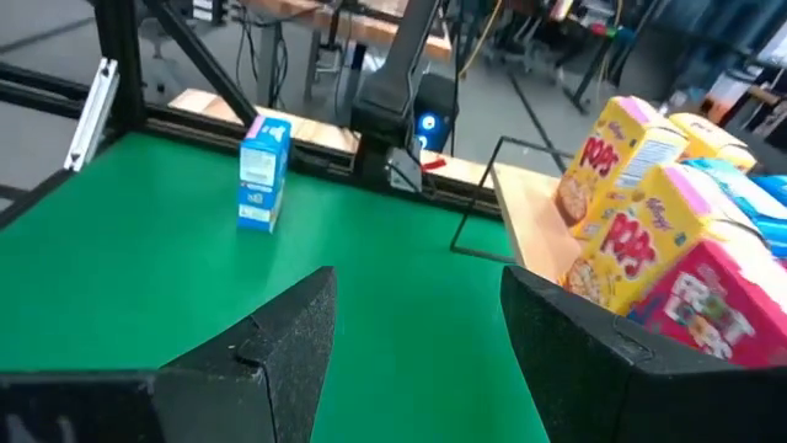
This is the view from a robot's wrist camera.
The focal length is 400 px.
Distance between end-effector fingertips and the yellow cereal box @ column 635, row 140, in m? 0.314
